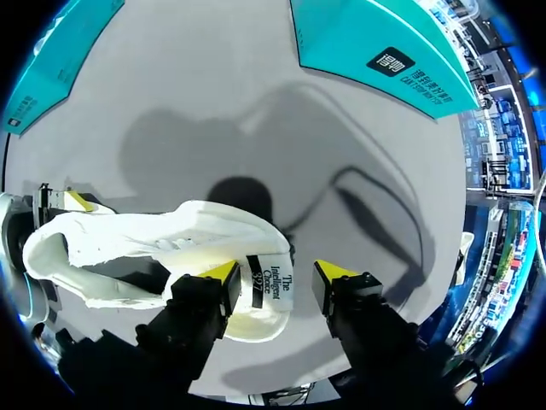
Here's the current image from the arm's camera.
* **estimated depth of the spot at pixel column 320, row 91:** 20.7 centimetres
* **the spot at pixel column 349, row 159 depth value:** 22.0 centimetres
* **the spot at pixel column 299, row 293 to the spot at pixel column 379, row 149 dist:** 23.4 centimetres
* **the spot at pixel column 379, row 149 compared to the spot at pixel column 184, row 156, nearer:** The spot at pixel column 184, row 156
